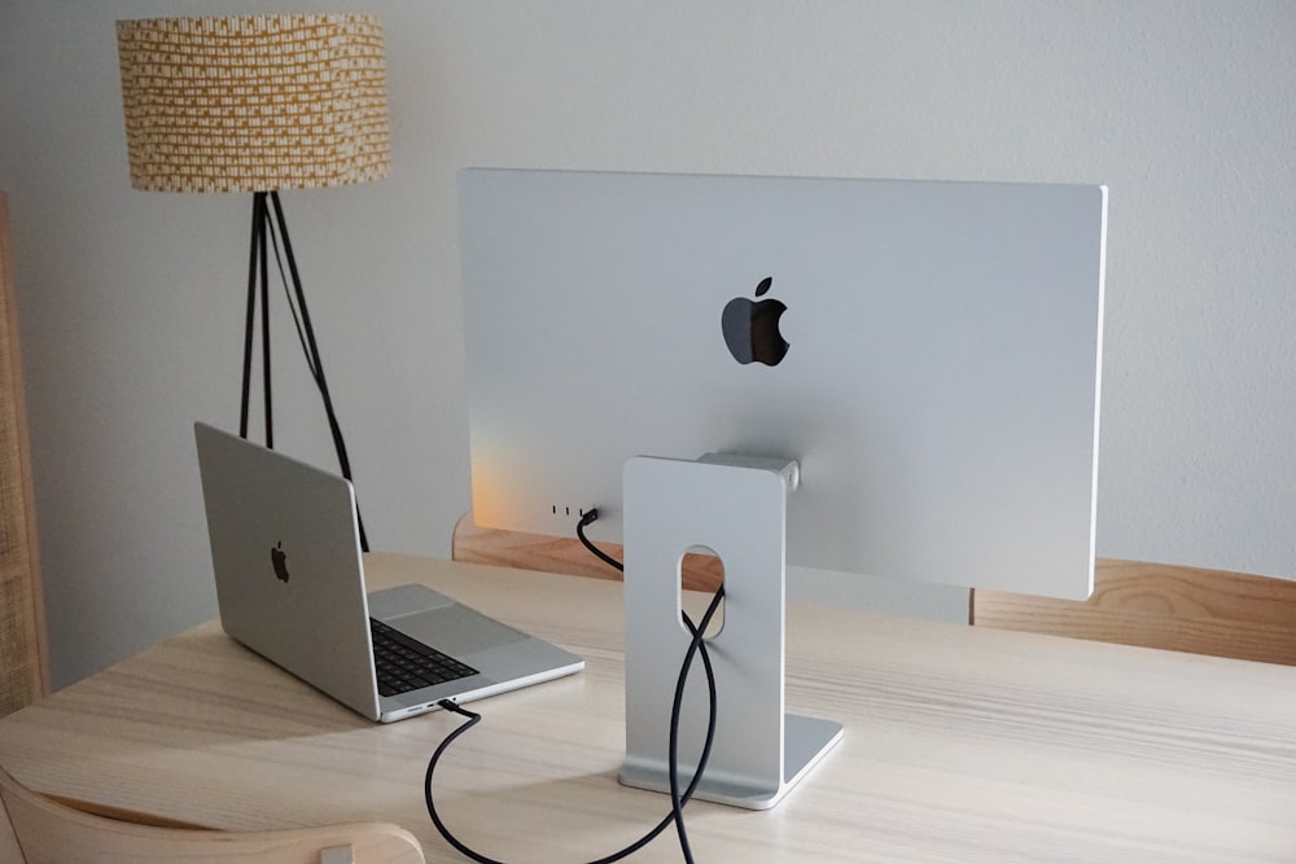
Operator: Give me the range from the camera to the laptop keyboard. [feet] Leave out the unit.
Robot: 7.1
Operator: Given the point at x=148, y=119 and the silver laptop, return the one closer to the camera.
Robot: silver laptop
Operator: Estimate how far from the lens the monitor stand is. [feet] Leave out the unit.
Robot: 6.2
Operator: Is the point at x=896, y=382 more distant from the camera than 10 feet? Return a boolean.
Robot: False
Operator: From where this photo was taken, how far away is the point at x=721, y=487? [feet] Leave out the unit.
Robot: 6.2
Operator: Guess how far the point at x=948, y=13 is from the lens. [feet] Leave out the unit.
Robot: 9.7
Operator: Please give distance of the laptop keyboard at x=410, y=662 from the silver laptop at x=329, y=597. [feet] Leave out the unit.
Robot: 0.5
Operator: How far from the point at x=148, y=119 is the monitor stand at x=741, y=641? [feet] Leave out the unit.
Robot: 4.5
